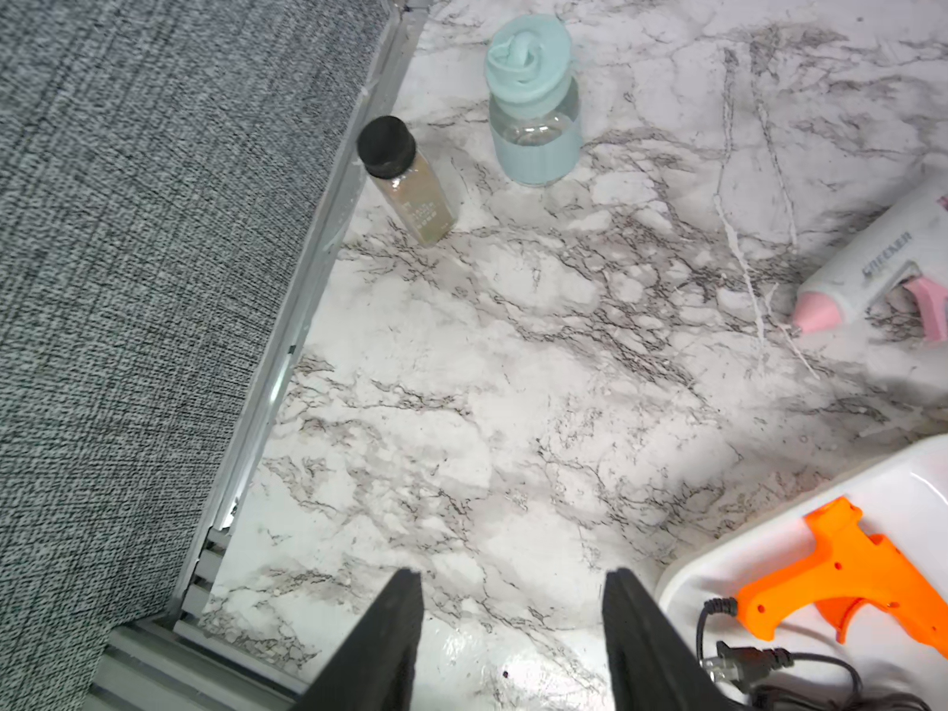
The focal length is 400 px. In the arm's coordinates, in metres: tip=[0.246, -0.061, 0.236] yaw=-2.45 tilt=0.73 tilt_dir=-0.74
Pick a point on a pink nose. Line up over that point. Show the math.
Pink nose: at (818, 312)
Where the gripper would land: (541, 506)
Error right in the picture: about 0.203 m
Error up in the picture: about 0.127 m
Picture right, in the arm's axes = (cos(yaw), sin(yaw)) = (cos(-2.45), sin(-2.45)) = (-0.770, -0.638)
Picture up, in the arm's axes = (-sin(yaw), cos(yaw)) = (0.638, -0.770)
Move = error right * picture right + error up * picture up = 0.203 * (-0.770, -0.638) + 0.127 * (0.638, -0.770) = (-0.075, -0.227) m
New position = tip + move = (0.246, -0.061) + (-0.075, -0.227) = (0.171, -0.288) m
Length of the move = sqrt((-0.075)^2 + (-0.227)^2) = 0.239 m
Lined up to begin with (within 0.02 m)? 0.239 >= 0.02, so no
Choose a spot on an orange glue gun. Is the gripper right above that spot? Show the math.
Orange glue gun: at (857, 571)
Where the gripper would land: (541, 506)
Error right in the picture: about 0.201 m
Error up in the picture: about -0.035 m
Picture right, in the arm's axes = (cos(yaw), sin(yaw)) = (cos(-2.45), sin(-2.45)) = (-0.770, -0.638)
Picture up, in the arm's axes = (-sin(yaw), cos(yaw)) = (0.638, -0.770)
Move = error right * picture right + error up * picture up = 0.201 * (-0.770, -0.638) + (-0.035) * (0.638, -0.770) = (-0.177, -0.101) m
New position = tip + move = (0.246, -0.061) + (-0.177, -0.101) = (0.069, -0.162) m
Length of the move = sqrt((-0.177)^2 + (-0.101)^2) = 0.204 m
Lined up (within 0.02 m)? 0.204 >= 0.02, so no
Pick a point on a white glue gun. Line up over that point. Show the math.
White glue gun: at (913, 247)
Where the gripper would land: (541, 506)
Error right in the picture: about 0.268 m
Error up in the picture: about 0.166 m
Picture right, in the arm's axes = (cos(yaw), sin(yaw)) = (cos(-2.45), sin(-2.45)) = (-0.770, -0.638)
Picture up, in the arm's axes = (-sin(yaw), cos(yaw)) = (0.638, -0.770)
Move = error right * picture right + error up * picture up = 0.268 * (-0.770, -0.638) + 0.166 * (0.638, -0.770) = (-0.100, -0.299) m
New position = tip + move = (0.246, -0.061) + (-0.100, -0.299) = (0.146, -0.360) m
Length of the move = sqrt((-0.100)^2 + (-0.299)^2) = 0.315 m
Lined up to begin with (within 0.02 m)? 0.315 >= 0.02, so no
